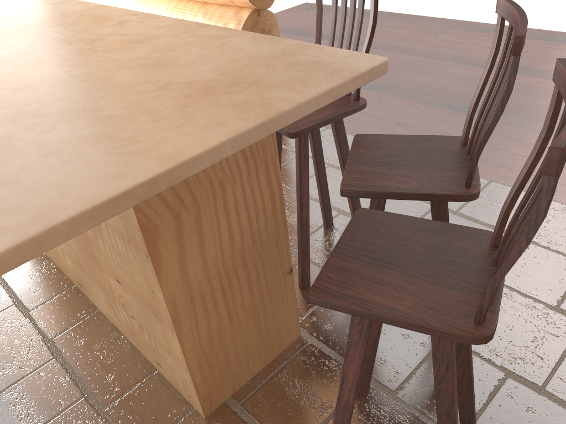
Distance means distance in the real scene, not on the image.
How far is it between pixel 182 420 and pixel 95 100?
1264 mm

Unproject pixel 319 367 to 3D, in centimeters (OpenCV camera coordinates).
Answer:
(15, 64, 203)

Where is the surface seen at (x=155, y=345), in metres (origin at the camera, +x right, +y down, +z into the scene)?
(-0.50, 0.52, 1.92)

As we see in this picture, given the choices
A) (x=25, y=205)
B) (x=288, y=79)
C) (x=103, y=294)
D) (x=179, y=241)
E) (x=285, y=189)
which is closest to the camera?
(x=25, y=205)

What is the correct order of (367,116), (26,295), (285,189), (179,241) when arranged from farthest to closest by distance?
(367,116), (285,189), (26,295), (179,241)

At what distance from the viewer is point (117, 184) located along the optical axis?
0.91m

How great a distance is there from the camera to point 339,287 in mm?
1195

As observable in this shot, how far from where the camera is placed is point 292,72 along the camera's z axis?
1305 mm

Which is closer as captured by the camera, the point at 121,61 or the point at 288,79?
the point at 288,79

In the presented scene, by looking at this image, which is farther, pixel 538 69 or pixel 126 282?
pixel 538 69

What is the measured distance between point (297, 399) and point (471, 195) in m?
1.04

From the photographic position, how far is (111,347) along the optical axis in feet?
7.34

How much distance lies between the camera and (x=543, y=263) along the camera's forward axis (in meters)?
2.39

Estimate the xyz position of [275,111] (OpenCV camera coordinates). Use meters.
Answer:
(-0.02, -0.23, 1.11)

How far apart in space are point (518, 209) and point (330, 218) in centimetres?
169

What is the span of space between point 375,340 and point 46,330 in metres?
1.63

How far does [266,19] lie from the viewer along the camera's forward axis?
3.69m

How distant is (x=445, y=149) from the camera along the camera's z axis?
1.68 metres

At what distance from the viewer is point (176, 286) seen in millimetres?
1539

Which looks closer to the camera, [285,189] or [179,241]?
[179,241]

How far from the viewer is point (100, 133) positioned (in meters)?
1.11

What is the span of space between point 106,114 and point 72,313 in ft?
5.18

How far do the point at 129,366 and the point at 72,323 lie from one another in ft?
1.49
